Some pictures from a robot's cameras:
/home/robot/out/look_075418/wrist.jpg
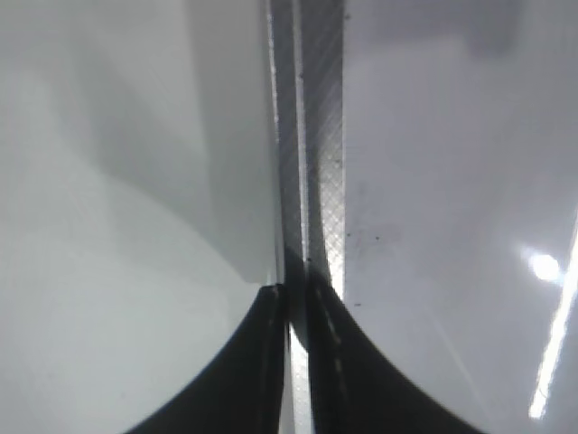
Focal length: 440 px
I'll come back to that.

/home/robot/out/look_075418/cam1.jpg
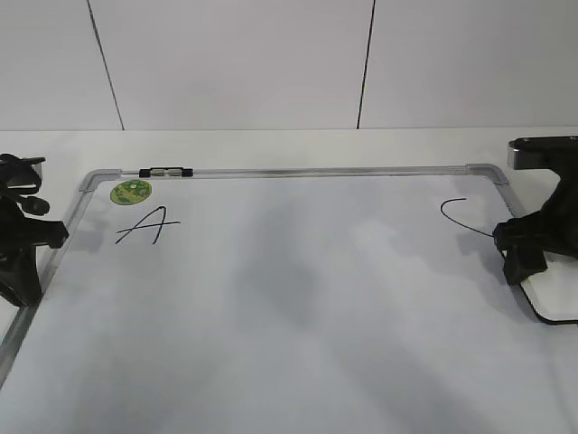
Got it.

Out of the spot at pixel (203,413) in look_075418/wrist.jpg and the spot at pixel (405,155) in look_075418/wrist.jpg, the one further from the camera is the spot at pixel (405,155) in look_075418/wrist.jpg.
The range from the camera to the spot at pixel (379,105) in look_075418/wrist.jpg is 12.1 cm.
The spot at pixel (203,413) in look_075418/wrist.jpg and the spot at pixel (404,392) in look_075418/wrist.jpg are 3.1 cm apart.
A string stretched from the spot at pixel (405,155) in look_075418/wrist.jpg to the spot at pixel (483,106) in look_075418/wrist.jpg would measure 2.5 cm.
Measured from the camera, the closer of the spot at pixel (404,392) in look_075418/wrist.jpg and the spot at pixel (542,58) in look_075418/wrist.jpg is the spot at pixel (404,392) in look_075418/wrist.jpg.
